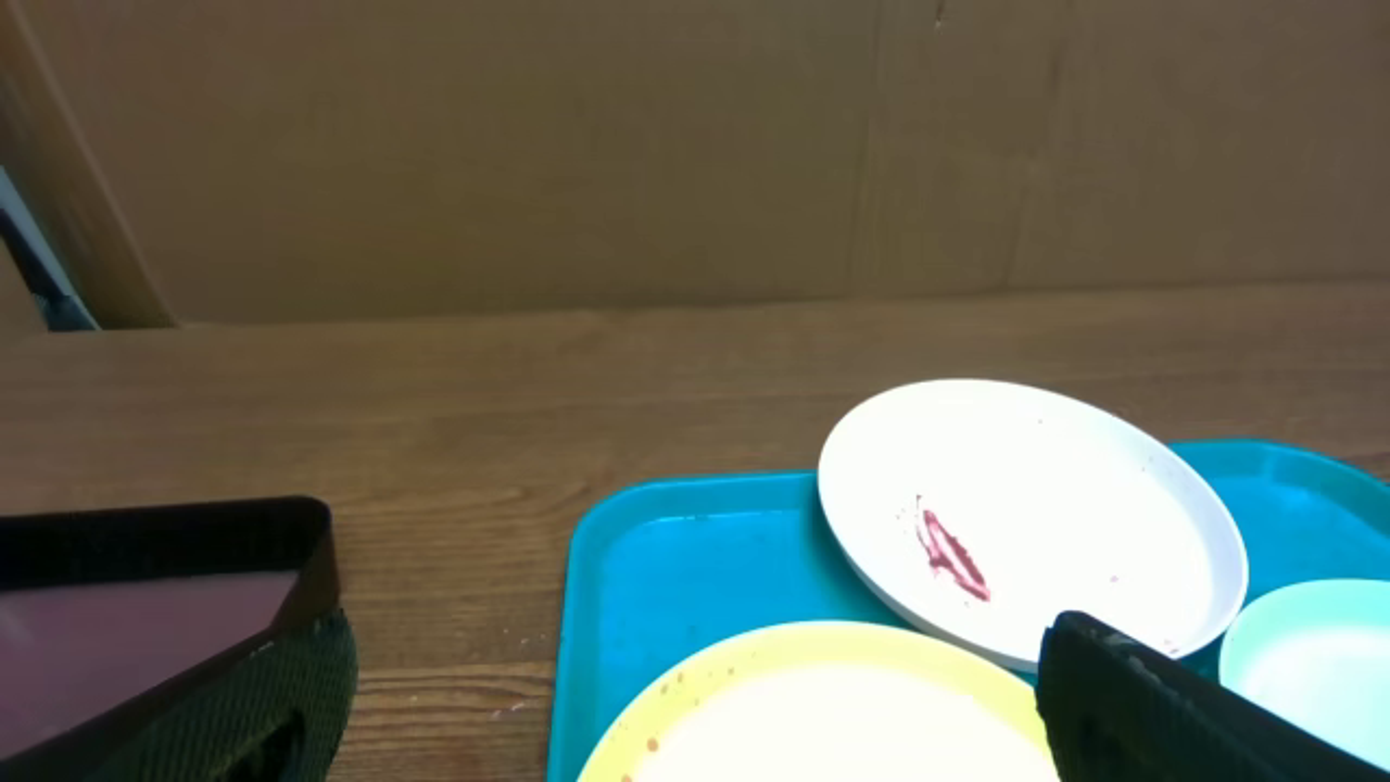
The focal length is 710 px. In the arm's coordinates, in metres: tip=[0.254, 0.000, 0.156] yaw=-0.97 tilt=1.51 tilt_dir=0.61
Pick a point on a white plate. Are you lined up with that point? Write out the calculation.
White plate: pixel (1089, 522)
Spot straight below the gripper: below the image
Gap right in the image ≈ 0.187 m
Gap up in the image ≈ 0.199 m
Image right, in the arm's axes = (cos(yaw), sin(yaw)) = (cos(-0.97), sin(-0.97)) = (0.565, -0.825)
Image up, in the arm's axes = (-sin(yaw), cos(yaw)) = (0.825, 0.565)
Move = gap right × image right + gap up × image up = 0.187 × (0.565, -0.825) + 0.199 × (0.825, 0.565) = (0.270, -0.042) m
Goal = tip + move = (0.254, 0.000) + (0.270, -0.042) = (0.524, -0.042) m
Length of the move = √(0.270² + (-0.042)²) = 0.273 m
Lined up (within 0.02 m)? 0.273 ≥ 0.02, so no
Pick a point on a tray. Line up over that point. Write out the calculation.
Tray: pixel (706, 561)
Spot straight below the gripper: below the image
Gap right in the image ≈ 0.002 m
Gap up in the image ≈ 0.187 m
Image right, in the arm's axes = (cos(yaw), sin(yaw)) = (cos(-0.97), sin(-0.97)) = (0.565, -0.825)
Image up, in the arm's axes = (-sin(yaw), cos(yaw)) = (0.825, 0.565)
Move = gap right × image right + gap up × image up = 0.002 × (0.565, -0.825) + 0.187 × (0.825, 0.565) = (0.155, 0.104) m
Goal = tip + move = (0.254, 0.000) + (0.155, 0.104) = (0.409, 0.104) m
Length of the move = √(0.155² + 0.104²) = 0.187 m
Lined up to begin with (within 0.02 m)? 0.187 ≥ 0.02, so no
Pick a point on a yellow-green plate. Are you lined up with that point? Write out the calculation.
Yellow-green plate: pixel (809, 702)
Spot straight below the gripper: below the image
Gap right in the image ≈ 0.041 m
Gap up in the image ≈ 0.108 m
Image right, in the arm's axes = (cos(yaw), sin(yaw)) = (cos(-0.97), sin(-0.97)) = (0.565, -0.825)
Image up, in the arm's axes = (-sin(yaw), cos(yaw)) = (0.825, 0.565)
Move = gap right × image right + gap up × image up = 0.041 × (0.565, -0.825) + 0.108 × (0.825, 0.565) = (0.112, 0.027) m
Goal = tip + move = (0.254, 0.000) + (0.112, 0.027) = (0.366, 0.027) m
Length of the move = √(0.112² + 0.027²) = 0.115 m
Lined up (within 0.02 m)? 0.115 ≥ 0.02, so no
